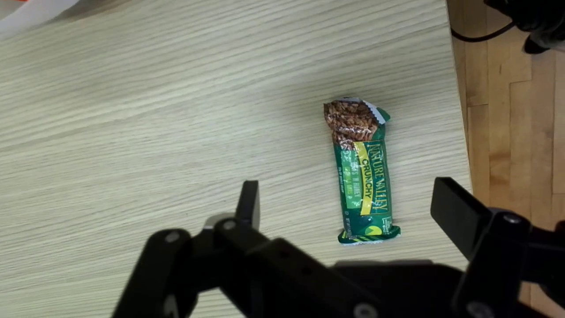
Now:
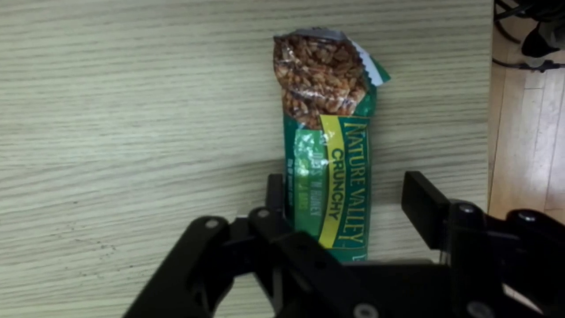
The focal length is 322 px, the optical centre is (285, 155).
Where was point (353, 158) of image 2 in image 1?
[375, 163]
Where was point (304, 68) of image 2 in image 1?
[342, 116]
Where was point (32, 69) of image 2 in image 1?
[199, 133]
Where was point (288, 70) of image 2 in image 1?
[333, 118]
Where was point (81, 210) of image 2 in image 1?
[228, 205]
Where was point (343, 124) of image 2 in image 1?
[366, 146]
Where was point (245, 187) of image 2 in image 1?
[315, 184]
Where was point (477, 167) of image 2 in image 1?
[460, 158]
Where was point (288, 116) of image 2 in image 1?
[335, 143]
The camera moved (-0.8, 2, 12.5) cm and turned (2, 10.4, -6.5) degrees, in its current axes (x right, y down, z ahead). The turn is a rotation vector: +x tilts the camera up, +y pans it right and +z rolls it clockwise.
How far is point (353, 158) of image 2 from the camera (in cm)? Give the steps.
Same point in image 1: (375, 163)
Lens distortion: small
With the camera's turn undone = (375, 163) rotated by (-2, -10.4, 6.5) degrees = (313, 180)
Parallax in x = 313 − 353 = -40 px
Pixels from centre = 313 − 285 = 28 px
Depth = (focal length × move right − pixels from centre × move ahead) / parallax = (322 × (-0.8) − 28 × 12.5) / (-40) = (-257.6 − 350) / (-40) = -607.6 / (-40) = 15.2 cm
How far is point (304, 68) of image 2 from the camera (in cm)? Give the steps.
Same point in image 1: (342, 116)
Lens distortion: small
With the camera's turn undone = (342, 116) rotated by (-2, -10.4, 6.5) degrees = (286, 131)
Parallax in y = 131 − 68 = 63 px
Pixels from centre = 131 − 155 = -24 px
Depth = (focal length × move down − pixels from centre × move ahead) / parallax = (322 × 2 − (-24) × 12.5) / 63 = (644 − (-300)) / 63 = 944 / 63 = 15.0 cm
